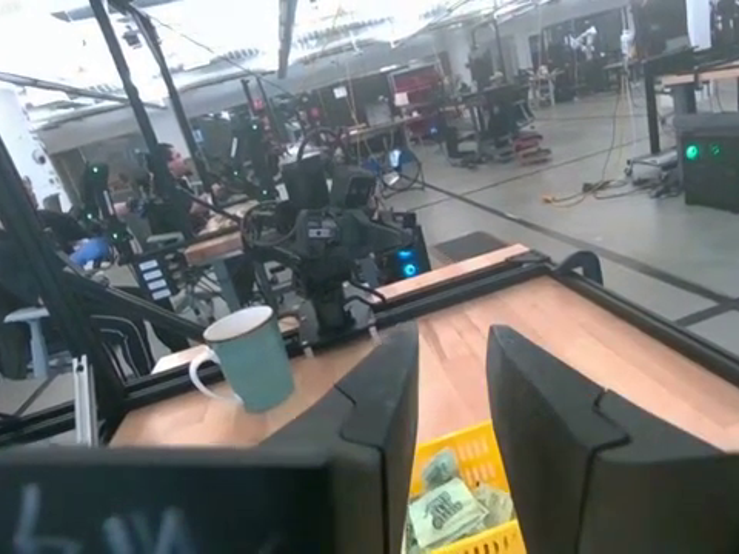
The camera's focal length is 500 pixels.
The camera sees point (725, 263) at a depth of 243.2cm.
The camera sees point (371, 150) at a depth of 494.8cm.
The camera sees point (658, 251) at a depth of 279.1cm.
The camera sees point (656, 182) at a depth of 374.8cm.
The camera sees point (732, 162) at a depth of 294.2cm.
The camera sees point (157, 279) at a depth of 203.2cm.
